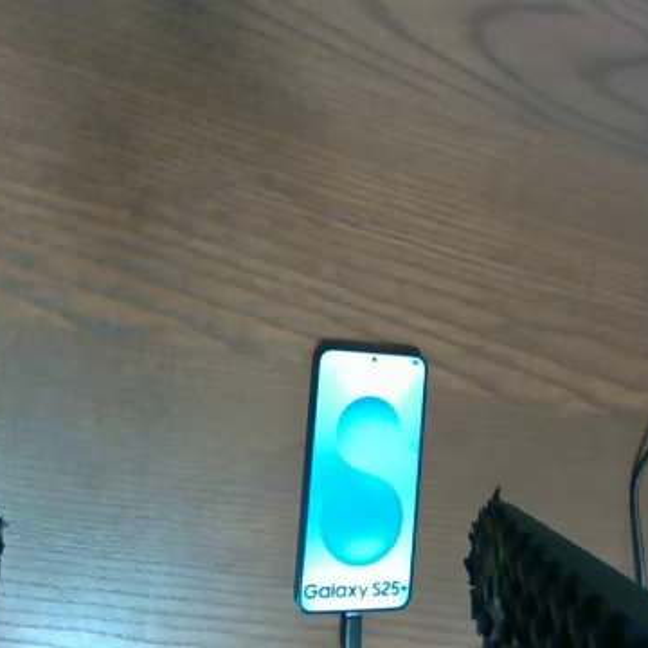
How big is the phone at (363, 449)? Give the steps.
Physical size ≈ 15.8 cm
Endpoints: (351, 610), (372, 345)
Size in the image = √((372 − 351)² + (610 − 345)²) = 266 px
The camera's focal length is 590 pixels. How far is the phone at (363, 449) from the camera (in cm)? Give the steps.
Distance from the camera = focal length × physical size ÷ size in the image = 590 × 15.8 ÷ 266 = 35.0 cm
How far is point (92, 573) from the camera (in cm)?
31.1
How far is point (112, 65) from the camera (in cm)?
32.2
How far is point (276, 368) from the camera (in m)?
0.346
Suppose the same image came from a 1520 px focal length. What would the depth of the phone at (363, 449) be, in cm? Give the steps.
Distance from the camera = focal length × physical size ÷ size in the image = 1520 × 15.8 ÷ 266 = 90.3 cm
